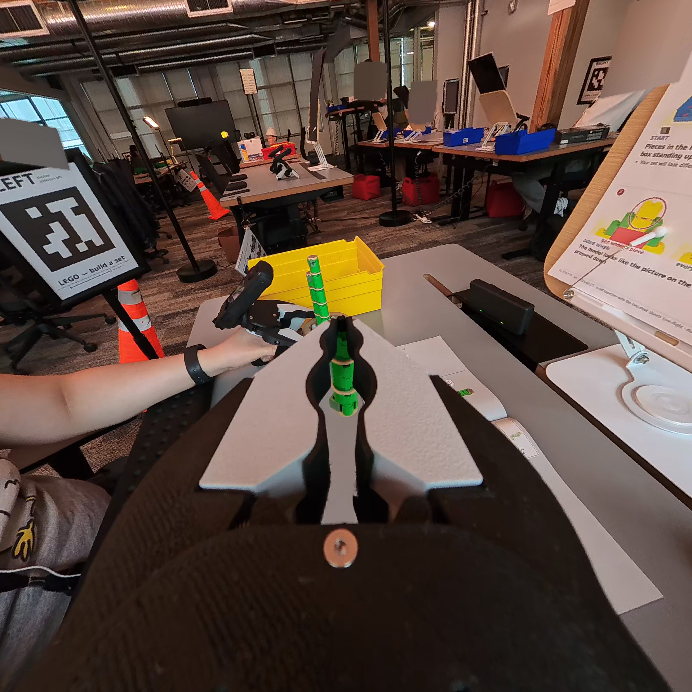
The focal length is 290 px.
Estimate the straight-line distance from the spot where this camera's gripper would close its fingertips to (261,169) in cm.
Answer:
298.2

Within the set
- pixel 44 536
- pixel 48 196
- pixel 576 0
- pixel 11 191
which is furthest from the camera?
pixel 576 0

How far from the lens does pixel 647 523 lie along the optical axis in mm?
277

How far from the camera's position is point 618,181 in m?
0.32

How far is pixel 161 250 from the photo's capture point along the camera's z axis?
12.005 ft

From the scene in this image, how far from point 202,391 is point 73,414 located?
176mm

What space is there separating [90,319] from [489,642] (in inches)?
129.33

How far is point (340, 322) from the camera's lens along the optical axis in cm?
13.5

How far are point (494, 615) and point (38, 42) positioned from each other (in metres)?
7.91

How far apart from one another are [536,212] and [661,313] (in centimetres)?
303.2

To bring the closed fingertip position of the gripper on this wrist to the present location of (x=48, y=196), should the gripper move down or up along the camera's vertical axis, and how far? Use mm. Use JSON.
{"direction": "up", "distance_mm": 324}

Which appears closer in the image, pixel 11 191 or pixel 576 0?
pixel 11 191

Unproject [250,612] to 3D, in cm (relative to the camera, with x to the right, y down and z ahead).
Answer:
(-1.4, 4.0, 4.3)

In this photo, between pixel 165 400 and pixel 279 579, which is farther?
pixel 165 400

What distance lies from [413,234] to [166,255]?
3.00 meters

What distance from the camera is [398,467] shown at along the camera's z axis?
6.7 cm

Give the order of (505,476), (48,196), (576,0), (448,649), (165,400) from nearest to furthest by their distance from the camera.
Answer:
1. (448,649)
2. (505,476)
3. (165,400)
4. (48,196)
5. (576,0)

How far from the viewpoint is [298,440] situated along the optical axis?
0.243ft

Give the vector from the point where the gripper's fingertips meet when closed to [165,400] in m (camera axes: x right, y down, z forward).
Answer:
(-0.297, 0.104, 0.329)

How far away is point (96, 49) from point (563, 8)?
11.407 feet

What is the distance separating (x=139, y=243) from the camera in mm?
2944

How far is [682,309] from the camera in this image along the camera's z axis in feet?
0.86

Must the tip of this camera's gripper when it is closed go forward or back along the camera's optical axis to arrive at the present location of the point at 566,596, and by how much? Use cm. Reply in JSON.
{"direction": "back", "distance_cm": 10.5}

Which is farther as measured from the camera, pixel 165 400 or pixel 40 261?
pixel 40 261

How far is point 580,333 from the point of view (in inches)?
19.51

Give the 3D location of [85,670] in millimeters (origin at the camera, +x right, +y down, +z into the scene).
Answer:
(-34, 43, 38)

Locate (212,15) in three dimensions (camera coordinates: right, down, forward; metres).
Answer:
(-2.065, -5.100, 4.477)
